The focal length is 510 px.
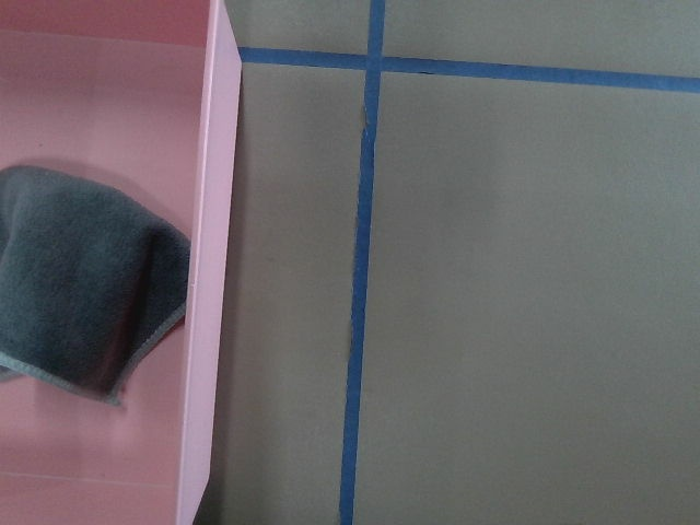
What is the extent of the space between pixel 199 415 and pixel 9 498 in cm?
15.7

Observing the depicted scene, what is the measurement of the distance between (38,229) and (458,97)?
28.1 centimetres

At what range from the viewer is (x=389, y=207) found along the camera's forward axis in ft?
1.16

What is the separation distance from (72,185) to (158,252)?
0.07 meters

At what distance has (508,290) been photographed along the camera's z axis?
35.6 cm

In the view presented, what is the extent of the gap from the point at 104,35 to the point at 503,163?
28.6 cm

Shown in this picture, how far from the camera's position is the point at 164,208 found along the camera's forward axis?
349 millimetres

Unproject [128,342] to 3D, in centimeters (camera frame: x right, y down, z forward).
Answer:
(-15.0, 5.5, 34.1)

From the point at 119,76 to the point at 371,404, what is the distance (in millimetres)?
285

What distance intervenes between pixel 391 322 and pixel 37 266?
0.732ft

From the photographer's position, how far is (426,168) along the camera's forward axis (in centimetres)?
35.2

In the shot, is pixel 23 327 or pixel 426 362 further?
pixel 426 362

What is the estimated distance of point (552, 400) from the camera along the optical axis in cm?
35.9

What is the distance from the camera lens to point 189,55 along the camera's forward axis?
0.34 m

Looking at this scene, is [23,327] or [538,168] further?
[538,168]

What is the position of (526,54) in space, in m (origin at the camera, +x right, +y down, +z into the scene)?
(0.122, -0.144, 0.351)

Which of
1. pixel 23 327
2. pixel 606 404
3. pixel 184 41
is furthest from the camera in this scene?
pixel 606 404

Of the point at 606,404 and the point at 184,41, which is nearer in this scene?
the point at 184,41

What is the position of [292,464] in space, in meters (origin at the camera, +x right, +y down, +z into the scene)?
(-0.041, 0.143, 0.356)

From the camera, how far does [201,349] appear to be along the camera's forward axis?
28.8 centimetres

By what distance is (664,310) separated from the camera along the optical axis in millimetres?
359

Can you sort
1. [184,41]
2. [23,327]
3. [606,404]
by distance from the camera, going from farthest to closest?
[606,404] → [184,41] → [23,327]

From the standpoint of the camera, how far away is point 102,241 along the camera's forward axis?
1.022 feet
